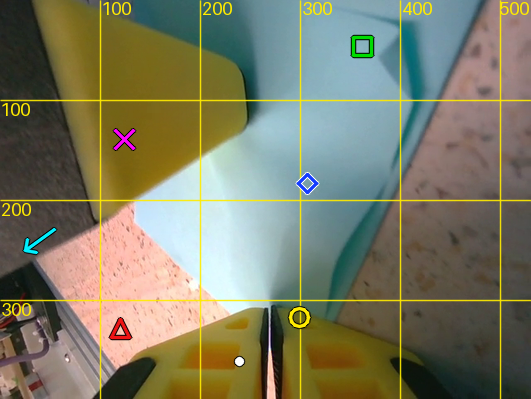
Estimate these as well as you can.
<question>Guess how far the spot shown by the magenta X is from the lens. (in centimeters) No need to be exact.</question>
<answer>5 cm.</answer>
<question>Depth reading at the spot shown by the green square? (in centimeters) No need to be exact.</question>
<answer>6 cm.</answer>
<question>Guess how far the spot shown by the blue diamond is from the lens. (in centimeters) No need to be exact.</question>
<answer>7 cm.</answer>
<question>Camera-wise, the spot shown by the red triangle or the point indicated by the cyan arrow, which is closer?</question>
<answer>The point indicated by the cyan arrow.</answer>
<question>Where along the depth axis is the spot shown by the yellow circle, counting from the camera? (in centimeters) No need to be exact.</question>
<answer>8 cm.</answer>
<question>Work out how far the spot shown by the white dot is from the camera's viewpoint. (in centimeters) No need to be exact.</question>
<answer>6 cm.</answer>
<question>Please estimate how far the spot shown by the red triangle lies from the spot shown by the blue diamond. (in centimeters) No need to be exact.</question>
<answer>19 cm.</answer>
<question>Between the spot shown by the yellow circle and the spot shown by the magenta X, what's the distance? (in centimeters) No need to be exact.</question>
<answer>6 cm.</answer>
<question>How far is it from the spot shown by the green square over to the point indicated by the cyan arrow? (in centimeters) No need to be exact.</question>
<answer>7 cm.</answer>
